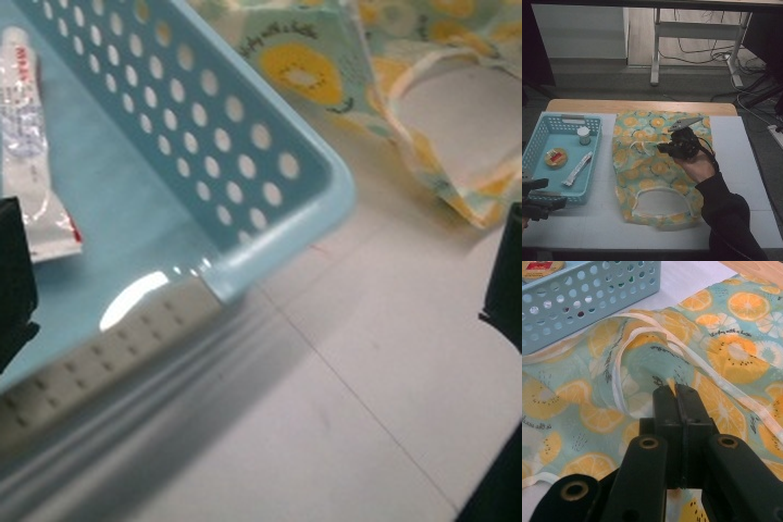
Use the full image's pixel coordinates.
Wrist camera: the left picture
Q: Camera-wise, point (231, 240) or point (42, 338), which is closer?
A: point (42, 338)
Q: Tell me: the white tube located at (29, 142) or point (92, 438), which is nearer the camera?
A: point (92, 438)
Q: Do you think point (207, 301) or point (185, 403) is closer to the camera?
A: point (207, 301)
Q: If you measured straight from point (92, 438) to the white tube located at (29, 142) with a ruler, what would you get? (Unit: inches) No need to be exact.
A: 5
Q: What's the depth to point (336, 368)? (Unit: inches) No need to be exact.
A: 8
